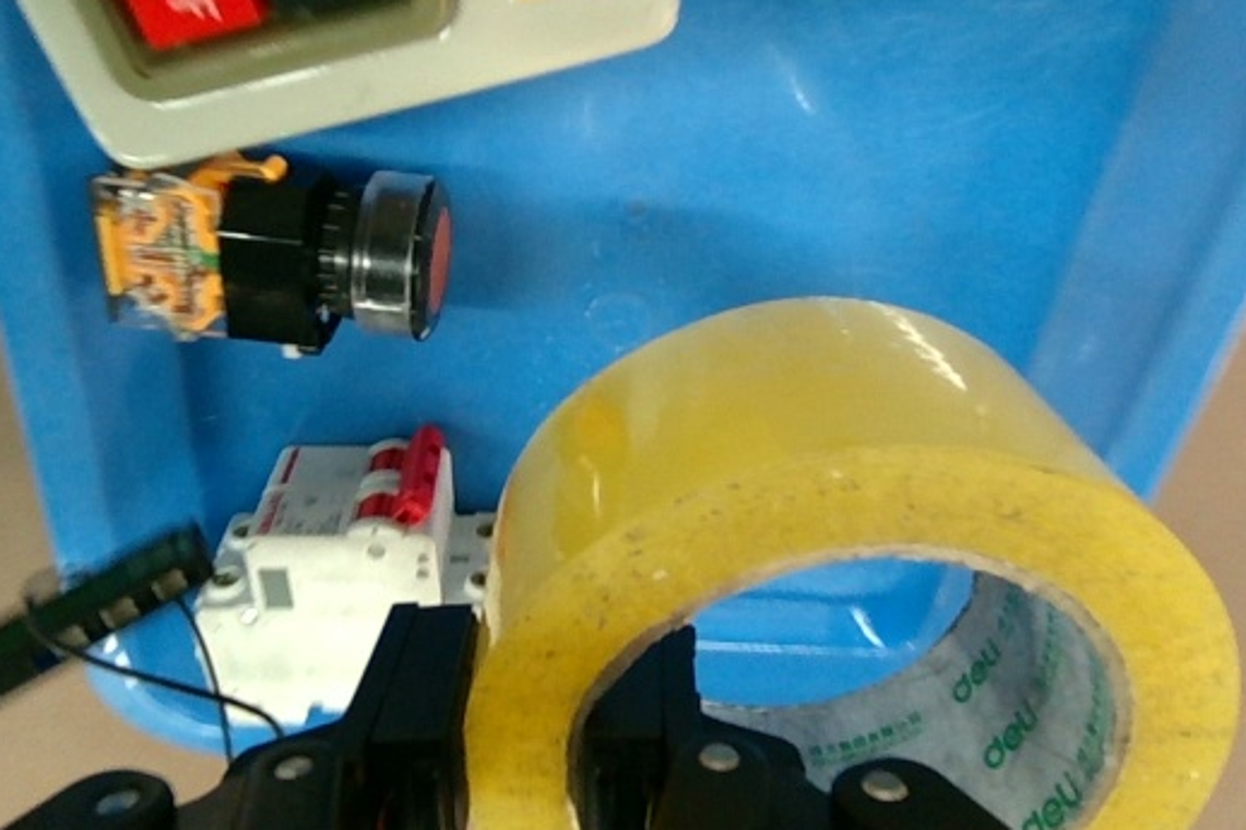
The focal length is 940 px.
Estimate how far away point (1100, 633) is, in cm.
11.1
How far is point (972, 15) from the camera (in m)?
0.194
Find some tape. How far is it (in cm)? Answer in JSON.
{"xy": [768, 441], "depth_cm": 10.3}
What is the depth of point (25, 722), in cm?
30.2
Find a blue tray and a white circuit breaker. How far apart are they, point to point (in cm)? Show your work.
Blue tray: pixel (1021, 90), depth ≈ 20.3 cm
White circuit breaker: pixel (352, 535), depth ≈ 21.7 cm
Difference across the image ≈ 18.0 cm
Depth difference = 21.7 - 20.3 = 1.4 cm
Total distance = √(difference across the image² + depth difference²) = √(18.0² + 1.4²) = 18.1 cm
